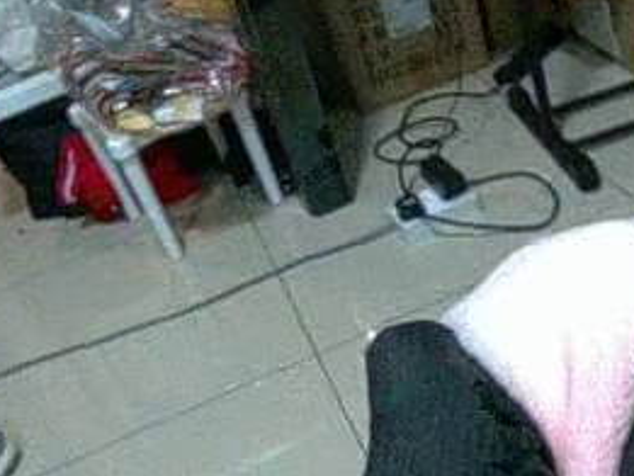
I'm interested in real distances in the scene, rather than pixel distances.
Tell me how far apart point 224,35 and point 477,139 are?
460 mm

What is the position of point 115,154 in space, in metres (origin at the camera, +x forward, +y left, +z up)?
(1.590, 0.302, 0.127)

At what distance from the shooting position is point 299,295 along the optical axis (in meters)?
1.500

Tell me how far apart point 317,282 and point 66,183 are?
0.542 m

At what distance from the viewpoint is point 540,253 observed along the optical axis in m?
0.085

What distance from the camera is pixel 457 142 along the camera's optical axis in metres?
1.706

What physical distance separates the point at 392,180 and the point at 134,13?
1.586 ft

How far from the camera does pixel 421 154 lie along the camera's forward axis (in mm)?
1715

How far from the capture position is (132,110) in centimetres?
155.0

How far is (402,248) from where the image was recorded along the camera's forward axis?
1.512 metres

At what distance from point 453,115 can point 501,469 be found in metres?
1.756

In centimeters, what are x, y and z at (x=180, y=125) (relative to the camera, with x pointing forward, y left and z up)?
(154.9, 19.9, 16.9)

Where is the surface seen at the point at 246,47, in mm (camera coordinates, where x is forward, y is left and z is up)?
(1559, 102, 290)

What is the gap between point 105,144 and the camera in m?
1.626

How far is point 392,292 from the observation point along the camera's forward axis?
1.433 m

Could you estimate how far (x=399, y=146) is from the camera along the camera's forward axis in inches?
69.00

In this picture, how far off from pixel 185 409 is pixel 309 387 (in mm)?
177

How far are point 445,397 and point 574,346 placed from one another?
1.1cm
